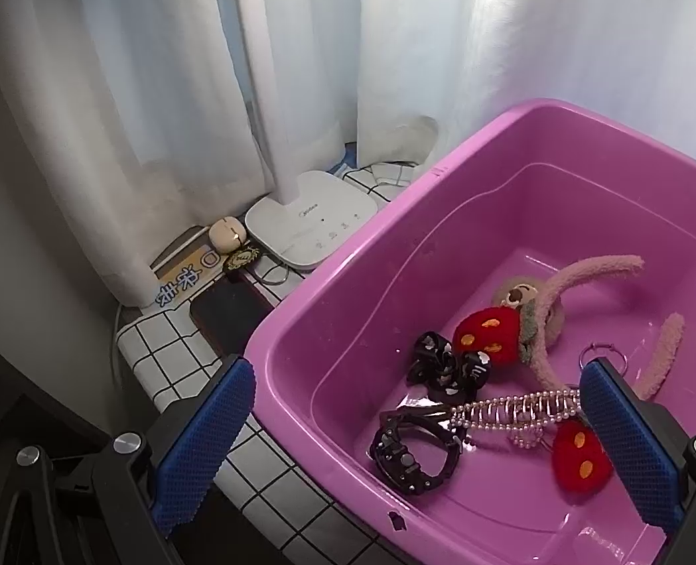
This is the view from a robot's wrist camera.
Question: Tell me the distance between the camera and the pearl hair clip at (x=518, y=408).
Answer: 299 mm.

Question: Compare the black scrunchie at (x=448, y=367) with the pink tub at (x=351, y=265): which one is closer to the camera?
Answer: The pink tub.

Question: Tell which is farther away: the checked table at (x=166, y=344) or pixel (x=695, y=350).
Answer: The checked table at (x=166, y=344).

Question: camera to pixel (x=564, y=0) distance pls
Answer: 231 mm.

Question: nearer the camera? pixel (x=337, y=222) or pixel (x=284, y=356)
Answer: Pixel (x=284, y=356).

